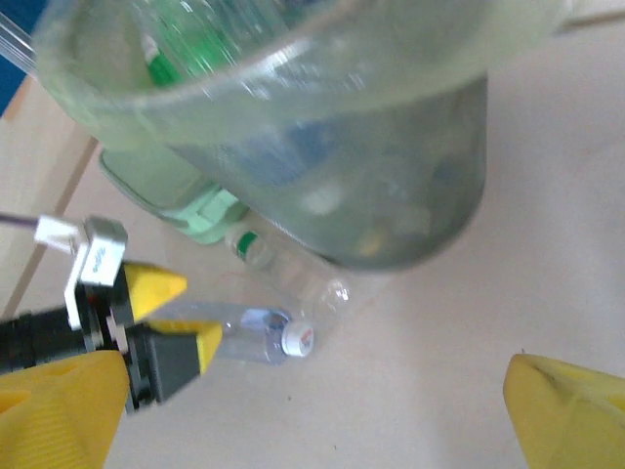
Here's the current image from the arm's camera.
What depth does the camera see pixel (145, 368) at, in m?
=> 0.268 m
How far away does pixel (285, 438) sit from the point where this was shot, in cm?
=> 35.8 cm
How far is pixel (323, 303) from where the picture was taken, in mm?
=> 398 mm
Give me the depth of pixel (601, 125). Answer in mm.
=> 355 mm
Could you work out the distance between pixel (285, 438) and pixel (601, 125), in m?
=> 0.416 m
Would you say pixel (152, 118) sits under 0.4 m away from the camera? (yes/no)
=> yes
